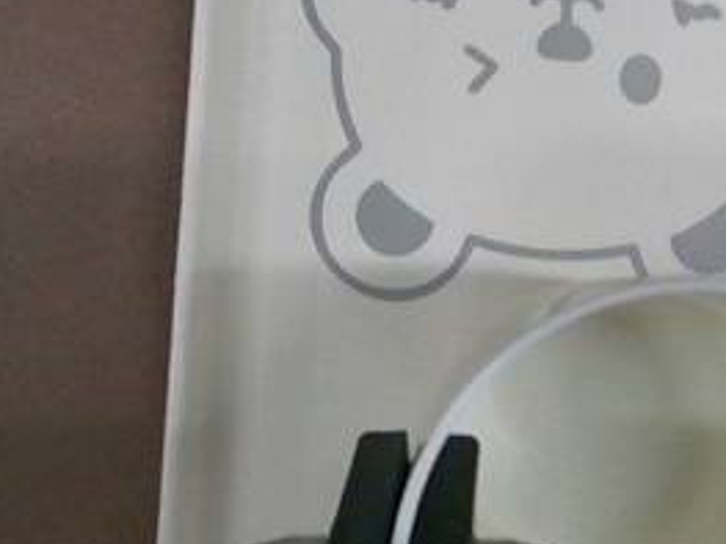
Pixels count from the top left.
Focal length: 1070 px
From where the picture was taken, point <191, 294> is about 8.2 inches away.
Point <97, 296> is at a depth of 8.6 inches.
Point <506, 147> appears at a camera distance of 8.2 inches.
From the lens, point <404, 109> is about 8.2 inches away.
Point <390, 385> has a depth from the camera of 8.4 inches.
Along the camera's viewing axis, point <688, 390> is 8.0 inches out.
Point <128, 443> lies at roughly 8.7 inches from the camera.
